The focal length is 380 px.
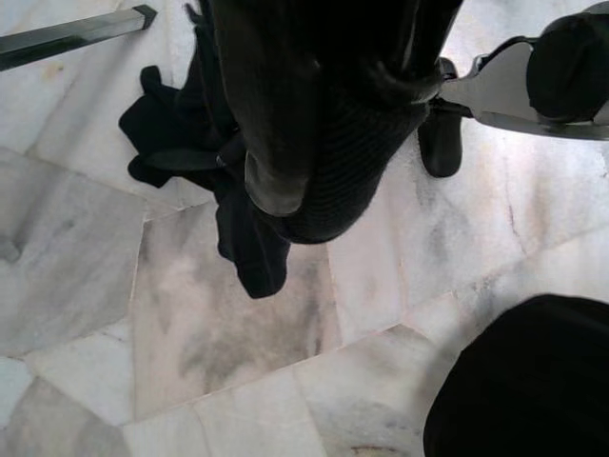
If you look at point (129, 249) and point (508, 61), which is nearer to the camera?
point (508, 61)

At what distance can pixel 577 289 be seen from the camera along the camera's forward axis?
68.0cm

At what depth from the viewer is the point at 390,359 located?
658 mm

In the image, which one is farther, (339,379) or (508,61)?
(339,379)

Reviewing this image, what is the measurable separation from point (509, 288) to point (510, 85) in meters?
0.42

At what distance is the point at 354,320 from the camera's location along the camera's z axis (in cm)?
64.7

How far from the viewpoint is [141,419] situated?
2.067 ft

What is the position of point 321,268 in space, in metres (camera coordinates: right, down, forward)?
(0.031, 0.060, 0.634)

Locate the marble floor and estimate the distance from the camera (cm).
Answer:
(191, 325), 62.5 cm

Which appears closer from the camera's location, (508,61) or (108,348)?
(508,61)

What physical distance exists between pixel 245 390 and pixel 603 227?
27.74 inches

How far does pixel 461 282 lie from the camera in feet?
2.15

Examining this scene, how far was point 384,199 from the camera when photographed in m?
0.63

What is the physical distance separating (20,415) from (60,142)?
445 millimetres

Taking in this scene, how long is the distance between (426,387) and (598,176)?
48.7cm

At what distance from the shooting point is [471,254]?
654 mm

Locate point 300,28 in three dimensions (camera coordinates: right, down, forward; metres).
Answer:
(0.000, -0.040, 0.074)

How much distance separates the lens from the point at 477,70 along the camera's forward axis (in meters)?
0.43
